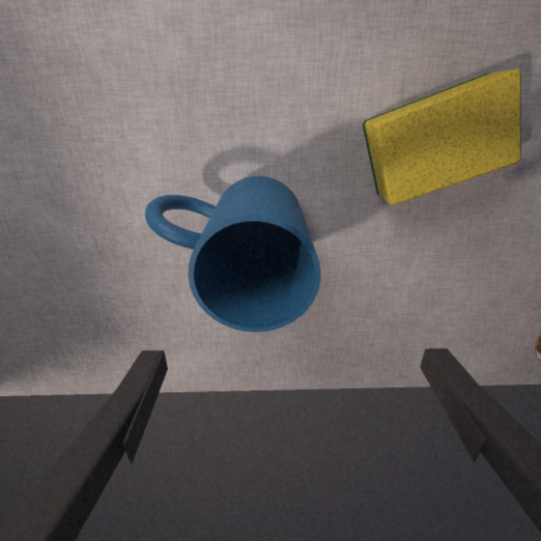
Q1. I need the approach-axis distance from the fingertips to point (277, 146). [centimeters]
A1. 14.8 cm.

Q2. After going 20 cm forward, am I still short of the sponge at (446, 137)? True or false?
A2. False

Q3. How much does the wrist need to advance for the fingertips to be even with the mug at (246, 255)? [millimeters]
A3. It's 143 mm.

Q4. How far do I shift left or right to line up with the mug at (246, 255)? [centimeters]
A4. Around 2.9 cm to the left.

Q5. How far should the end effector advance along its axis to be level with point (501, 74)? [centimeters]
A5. 12.0 cm or so.

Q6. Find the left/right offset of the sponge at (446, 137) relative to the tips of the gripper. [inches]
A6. Probably 4.0 in to the right.

